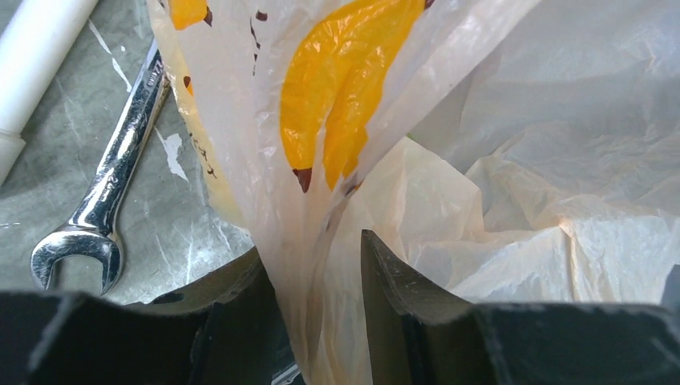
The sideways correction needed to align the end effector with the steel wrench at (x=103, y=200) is 144 mm left.
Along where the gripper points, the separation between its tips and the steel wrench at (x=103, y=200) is 53 mm.
